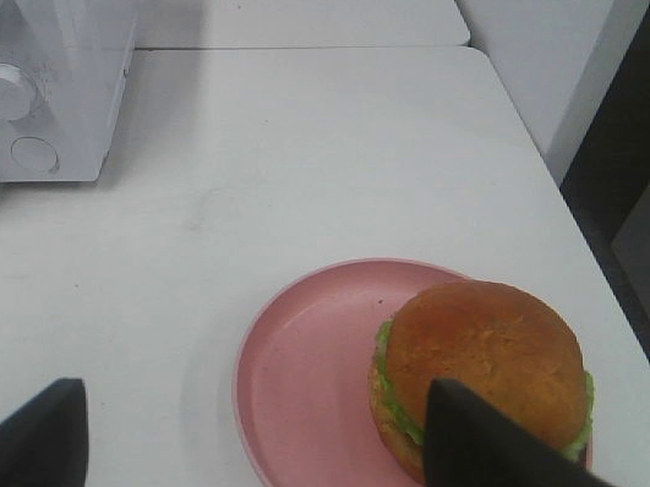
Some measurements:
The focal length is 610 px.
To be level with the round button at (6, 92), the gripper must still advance thirty-five centimetres.
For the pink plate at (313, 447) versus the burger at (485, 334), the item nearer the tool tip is the burger.
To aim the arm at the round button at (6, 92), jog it seventeen centimetres to the left and three centimetres up.
